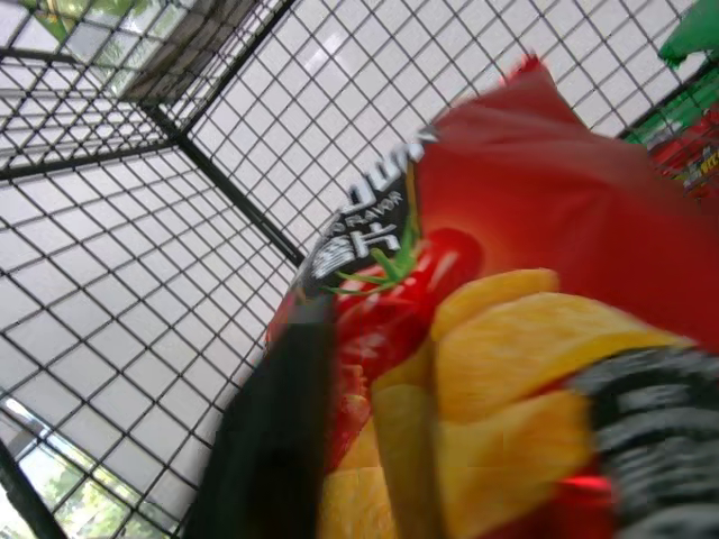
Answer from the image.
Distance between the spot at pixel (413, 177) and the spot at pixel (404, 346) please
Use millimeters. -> It comes to 46 millimeters.
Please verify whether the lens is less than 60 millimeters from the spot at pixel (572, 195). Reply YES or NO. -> NO
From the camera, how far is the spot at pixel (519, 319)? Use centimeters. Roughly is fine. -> I'd say 7 centimeters.
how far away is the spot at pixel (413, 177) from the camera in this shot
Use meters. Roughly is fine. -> Looks like 0.11 meters.
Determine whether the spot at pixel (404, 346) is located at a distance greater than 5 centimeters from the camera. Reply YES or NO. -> YES
